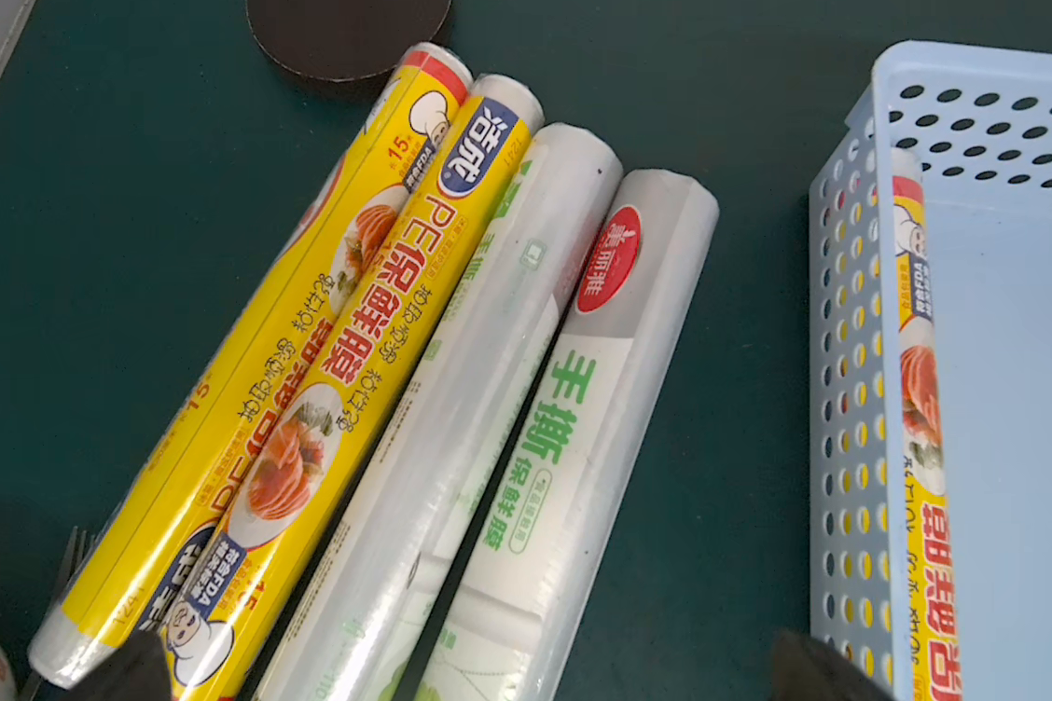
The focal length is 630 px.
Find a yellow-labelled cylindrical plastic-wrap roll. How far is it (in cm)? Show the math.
Location: (335, 416)
Edge pixels: (297, 393), (376, 437)
Size in the image = sqrt((376 - 297)^2 + (437 - 393)^2) = 90 px
Actual size: about 3.8 cm
Depth = focal length * actual size / size in the image = 630 * 3.8 / 90 = 26.6 cm
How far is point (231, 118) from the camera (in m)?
0.36
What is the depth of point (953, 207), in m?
0.32
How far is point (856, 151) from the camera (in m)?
0.28
